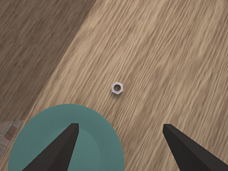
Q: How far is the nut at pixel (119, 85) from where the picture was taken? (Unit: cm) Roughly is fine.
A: 29 cm
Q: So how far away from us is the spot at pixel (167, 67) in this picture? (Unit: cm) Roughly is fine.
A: 30 cm
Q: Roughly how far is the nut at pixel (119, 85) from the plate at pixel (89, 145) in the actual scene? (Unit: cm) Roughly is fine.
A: 14 cm
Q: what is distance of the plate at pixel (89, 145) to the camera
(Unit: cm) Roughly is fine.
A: 27 cm
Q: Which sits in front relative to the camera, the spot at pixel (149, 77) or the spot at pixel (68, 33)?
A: The spot at pixel (149, 77)
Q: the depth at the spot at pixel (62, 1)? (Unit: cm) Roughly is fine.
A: 69 cm
